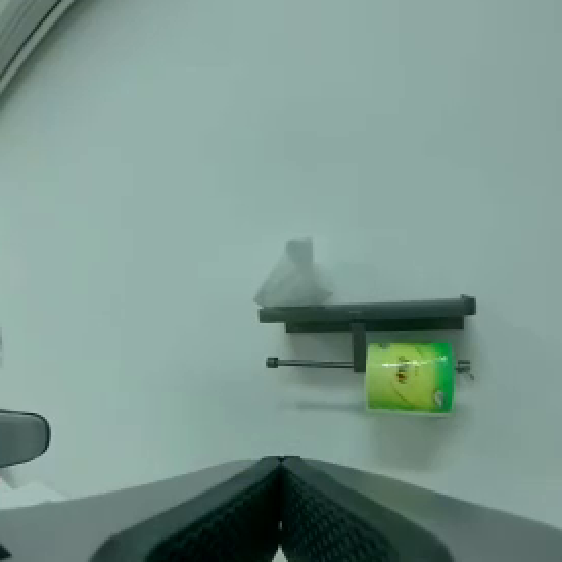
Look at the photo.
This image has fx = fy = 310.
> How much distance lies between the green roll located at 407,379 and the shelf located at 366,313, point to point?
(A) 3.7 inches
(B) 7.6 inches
(A) 3.7 inches
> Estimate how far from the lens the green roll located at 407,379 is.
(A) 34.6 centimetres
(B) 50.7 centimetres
(A) 34.6 centimetres
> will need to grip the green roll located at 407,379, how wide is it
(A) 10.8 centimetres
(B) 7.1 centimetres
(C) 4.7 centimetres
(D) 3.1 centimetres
(A) 10.8 centimetres
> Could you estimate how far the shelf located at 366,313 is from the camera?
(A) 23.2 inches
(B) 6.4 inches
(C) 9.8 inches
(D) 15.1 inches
(D) 15.1 inches
